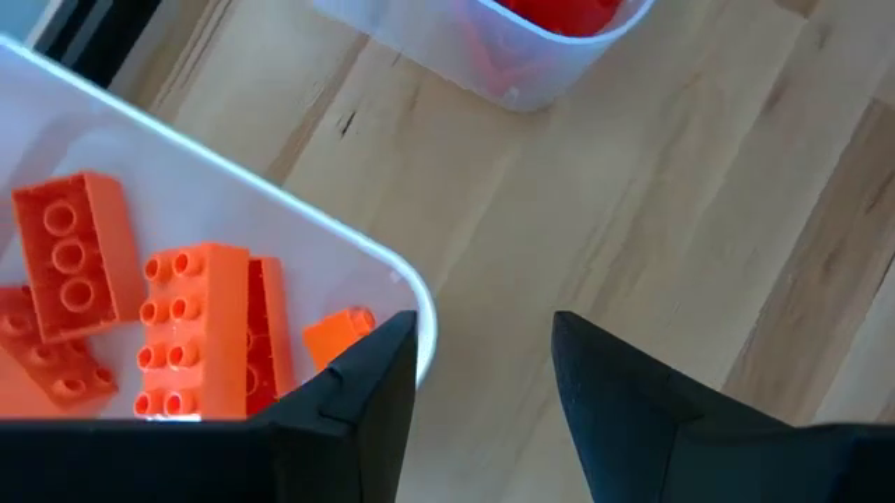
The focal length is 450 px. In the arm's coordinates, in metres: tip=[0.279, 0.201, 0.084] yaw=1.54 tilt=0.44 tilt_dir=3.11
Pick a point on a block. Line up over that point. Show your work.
Block: pixel (79, 245)
Going straight down, the gripper lands at: (474, 316)
Offset right in the picture ≈ -0.162 m
Offset up in the picture ≈ 0.031 m
Picture right, in the arm's axes = (cos(yaw), sin(yaw)) = (cos(1.54), sin(1.54)) = (0.031, 1.000)
Picture up, in the arm's axes = (-sin(yaw), cos(yaw)) = (-1.000, 0.031)
Move = offset right × picture right + offset up × picture up = -0.162 × (0.031, 1.000) + 0.031 × (-1.000, 0.031) = (-0.036, -0.161) m
New position = tip + move = (0.279, 0.201) + (-0.036, -0.161) = (0.243, 0.040) m
Length of the move = √((-0.036)² + (-0.161)²) = 0.165 m
Already lined up (within 0.02 m)? 0.165 ≥ 0.02, so no
